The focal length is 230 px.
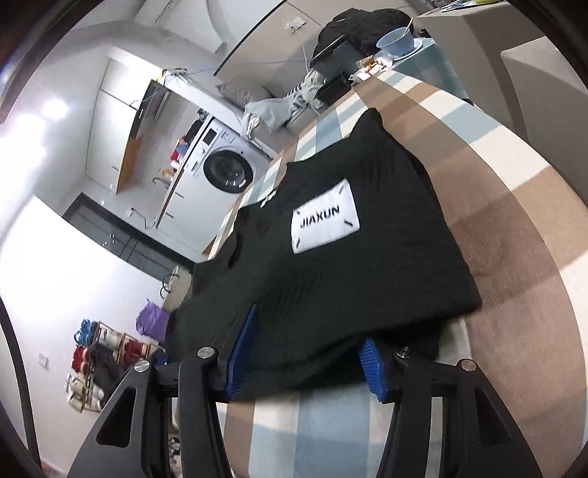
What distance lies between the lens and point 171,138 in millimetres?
2200

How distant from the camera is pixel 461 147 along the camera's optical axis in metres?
0.146

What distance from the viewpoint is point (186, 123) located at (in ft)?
6.871

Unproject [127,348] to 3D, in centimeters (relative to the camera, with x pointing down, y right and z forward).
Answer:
(68.6, -129.2, 117.4)

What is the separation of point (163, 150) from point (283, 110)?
1930 mm

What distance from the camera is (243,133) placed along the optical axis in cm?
154.7

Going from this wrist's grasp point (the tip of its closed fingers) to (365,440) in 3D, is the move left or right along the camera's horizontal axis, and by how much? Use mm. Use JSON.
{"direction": "right", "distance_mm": 40}

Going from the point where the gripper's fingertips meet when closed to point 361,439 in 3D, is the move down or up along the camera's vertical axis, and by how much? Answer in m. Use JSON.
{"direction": "down", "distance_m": 0.085}

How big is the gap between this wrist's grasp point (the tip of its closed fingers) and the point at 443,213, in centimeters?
12.2

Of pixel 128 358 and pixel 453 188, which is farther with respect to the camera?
pixel 128 358

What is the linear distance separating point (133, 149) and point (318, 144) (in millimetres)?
2866

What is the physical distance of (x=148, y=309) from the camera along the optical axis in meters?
1.371

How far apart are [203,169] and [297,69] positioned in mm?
1344

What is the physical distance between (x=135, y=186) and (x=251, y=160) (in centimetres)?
206.2

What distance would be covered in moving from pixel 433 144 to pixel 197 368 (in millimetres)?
247

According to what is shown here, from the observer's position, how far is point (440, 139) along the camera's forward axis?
0.170 meters

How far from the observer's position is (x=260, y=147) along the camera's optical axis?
5.792 ft

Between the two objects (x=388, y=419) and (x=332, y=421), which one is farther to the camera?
(x=332, y=421)

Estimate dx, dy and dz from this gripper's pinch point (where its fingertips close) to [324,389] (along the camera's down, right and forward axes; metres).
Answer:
(0.068, 0.015, 0.024)

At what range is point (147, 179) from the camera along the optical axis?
100.96 inches

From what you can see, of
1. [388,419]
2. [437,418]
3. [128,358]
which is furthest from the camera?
[128,358]

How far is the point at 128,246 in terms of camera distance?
2.211m

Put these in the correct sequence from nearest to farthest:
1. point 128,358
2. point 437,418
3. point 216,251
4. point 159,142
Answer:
1. point 437,418
2. point 216,251
3. point 128,358
4. point 159,142

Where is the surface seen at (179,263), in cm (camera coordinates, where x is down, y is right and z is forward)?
(11.5, -166.9, 272.4)

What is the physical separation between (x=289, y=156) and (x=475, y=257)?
52.3 centimetres

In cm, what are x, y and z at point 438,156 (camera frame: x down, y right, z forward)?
(-8.9, 12.4, 16.5)
